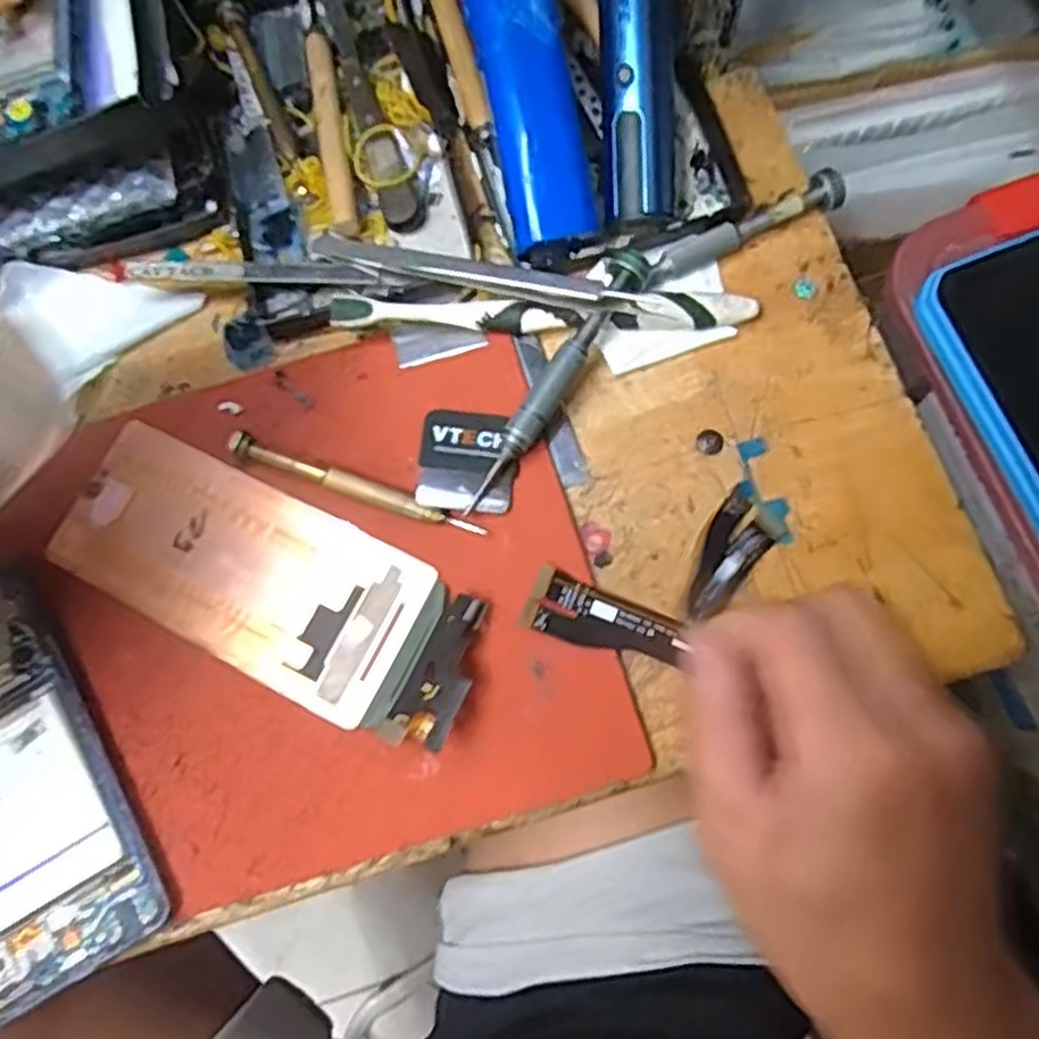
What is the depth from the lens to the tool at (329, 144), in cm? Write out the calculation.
Edge pixels: (313, 28), (347, 236)
Actual size across the line of sight ≈ 9.6 cm
Size in the image = √((347 − 313)² + (236 − 28)²) = 211 px
Focal length ≈ 830 px
Distance = focal length × actual size ÷ size in the image = 830 × 9.6 ÷ 211 = 37.8 cm
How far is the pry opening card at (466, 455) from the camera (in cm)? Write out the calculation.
Edge pixels: (462, 411), (462, 511)
Actual size across the line of sight ≈ 4.1 cm
Size in the image = 511 − 411 = 100 px
Distance = focal length × actual size ÷ size in the image = 830 × 4.1 ÷ 100 = 34.0 cm
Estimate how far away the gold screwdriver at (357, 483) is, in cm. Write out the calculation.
Edge pixels: (227, 440), (483, 536)
Actual size across the line of sight ≈ 11.1 cm
Size in the image = √((483 − 227)² + (536 − 440)²) = 273 px
Distance = focal length × actual size ÷ size in the image = 830 × 11.1 ÷ 273 = 33.7 cm
